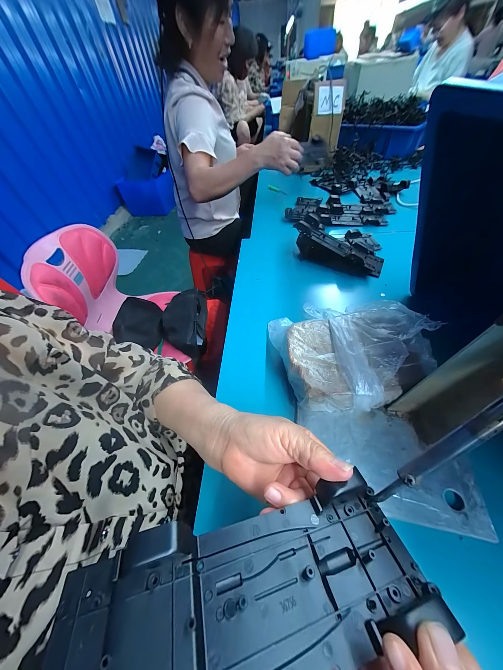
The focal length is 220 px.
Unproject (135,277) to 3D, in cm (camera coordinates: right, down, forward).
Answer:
(-98.0, -48.3, 184.0)

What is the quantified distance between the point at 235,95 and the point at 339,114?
1.437 m

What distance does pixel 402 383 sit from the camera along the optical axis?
0.261 meters

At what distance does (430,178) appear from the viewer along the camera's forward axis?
271 mm

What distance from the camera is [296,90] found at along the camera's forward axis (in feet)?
2.718

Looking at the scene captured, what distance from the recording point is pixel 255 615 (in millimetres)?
115

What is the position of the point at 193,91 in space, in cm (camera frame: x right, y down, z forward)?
(-17.3, -72.2, 64.6)

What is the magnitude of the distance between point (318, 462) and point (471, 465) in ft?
0.754

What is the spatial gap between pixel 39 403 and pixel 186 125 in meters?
0.893

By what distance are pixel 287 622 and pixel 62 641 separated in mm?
106

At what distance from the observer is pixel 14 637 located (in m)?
0.129

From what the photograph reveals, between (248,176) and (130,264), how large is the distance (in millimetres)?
1719

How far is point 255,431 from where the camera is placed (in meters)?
0.191

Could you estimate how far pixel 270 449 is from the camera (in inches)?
7.11

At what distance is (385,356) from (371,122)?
121.7 centimetres

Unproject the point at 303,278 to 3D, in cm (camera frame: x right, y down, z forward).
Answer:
(13.2, -14.3, 55.5)

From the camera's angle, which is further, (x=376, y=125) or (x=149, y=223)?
(x=149, y=223)

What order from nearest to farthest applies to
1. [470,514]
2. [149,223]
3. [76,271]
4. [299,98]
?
[470,514], [76,271], [299,98], [149,223]

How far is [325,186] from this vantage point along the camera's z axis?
809 mm

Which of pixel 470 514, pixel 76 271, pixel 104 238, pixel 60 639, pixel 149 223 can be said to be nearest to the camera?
pixel 60 639

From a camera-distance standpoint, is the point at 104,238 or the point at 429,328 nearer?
the point at 429,328

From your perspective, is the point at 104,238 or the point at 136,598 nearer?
the point at 136,598

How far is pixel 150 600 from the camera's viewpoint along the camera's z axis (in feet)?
0.370
